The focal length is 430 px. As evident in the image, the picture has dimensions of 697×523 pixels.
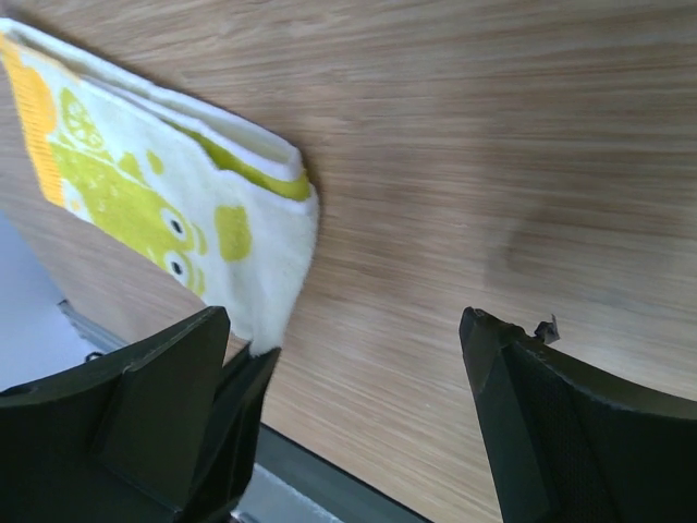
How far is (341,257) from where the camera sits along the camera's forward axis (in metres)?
0.201

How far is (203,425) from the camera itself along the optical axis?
125 millimetres

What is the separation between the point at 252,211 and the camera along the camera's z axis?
0.196 m

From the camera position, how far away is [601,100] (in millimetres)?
105

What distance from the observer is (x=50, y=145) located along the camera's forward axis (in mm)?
283

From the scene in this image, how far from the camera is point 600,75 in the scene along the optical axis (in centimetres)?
10.2

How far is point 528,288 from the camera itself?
0.491 feet

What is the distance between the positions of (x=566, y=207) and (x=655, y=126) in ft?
0.100

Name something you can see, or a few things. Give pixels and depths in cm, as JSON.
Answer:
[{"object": "towel", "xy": [163, 196], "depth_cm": 23.7}]

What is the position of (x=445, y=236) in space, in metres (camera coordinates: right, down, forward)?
(0.035, -0.009, 0.158)

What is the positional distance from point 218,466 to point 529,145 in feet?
0.641

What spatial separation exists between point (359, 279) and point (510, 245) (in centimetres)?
7.8

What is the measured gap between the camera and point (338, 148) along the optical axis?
16.5cm

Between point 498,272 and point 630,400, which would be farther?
point 498,272

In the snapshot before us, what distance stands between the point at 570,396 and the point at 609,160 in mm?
68

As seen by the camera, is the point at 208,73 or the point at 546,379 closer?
the point at 546,379

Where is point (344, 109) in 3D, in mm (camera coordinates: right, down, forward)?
(-2, -54, 152)

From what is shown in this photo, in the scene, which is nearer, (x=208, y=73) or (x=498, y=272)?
(x=498, y=272)
